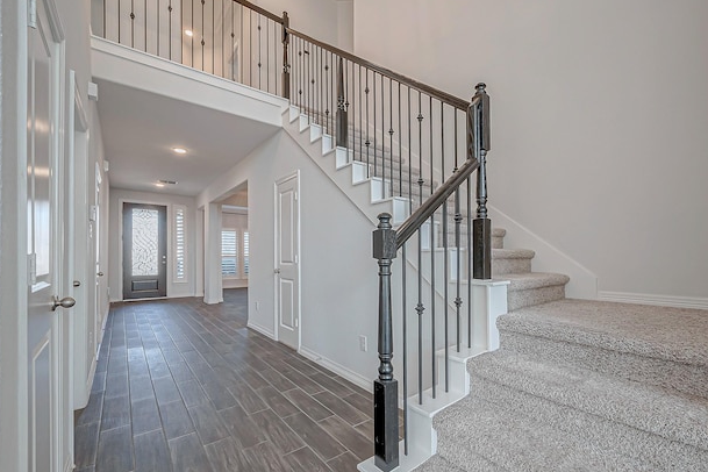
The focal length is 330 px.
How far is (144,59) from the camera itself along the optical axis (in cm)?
313

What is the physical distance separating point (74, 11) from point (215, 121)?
1790 millimetres

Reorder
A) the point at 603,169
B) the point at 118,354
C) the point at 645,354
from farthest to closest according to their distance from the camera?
the point at 118,354 > the point at 603,169 > the point at 645,354

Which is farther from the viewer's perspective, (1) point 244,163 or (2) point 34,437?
(1) point 244,163

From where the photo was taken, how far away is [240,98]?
3.69m

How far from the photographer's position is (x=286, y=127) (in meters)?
3.90

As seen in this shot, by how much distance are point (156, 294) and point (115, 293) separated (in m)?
0.78

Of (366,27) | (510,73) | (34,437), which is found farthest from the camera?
(366,27)

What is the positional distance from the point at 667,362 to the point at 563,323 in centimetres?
38

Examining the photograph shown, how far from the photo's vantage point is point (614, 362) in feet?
4.56

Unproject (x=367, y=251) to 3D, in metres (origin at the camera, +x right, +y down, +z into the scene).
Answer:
(0.12, 0.13, 2.71)

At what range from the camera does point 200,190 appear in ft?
24.6

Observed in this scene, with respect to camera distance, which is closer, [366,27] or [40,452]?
[40,452]

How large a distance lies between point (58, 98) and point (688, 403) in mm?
2800

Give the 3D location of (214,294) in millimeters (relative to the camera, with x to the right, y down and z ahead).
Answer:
(-3000, 1264, 7036)

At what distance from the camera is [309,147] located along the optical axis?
3435 millimetres

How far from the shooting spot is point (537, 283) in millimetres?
2039

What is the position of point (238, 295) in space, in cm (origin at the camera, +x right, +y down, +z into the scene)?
(-290, 151, 824)

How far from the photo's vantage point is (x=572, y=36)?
2.49 metres

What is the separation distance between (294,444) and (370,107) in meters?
3.86

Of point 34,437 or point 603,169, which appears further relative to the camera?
point 603,169

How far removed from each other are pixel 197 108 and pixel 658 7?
3856mm

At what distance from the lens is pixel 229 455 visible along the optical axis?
1804 millimetres
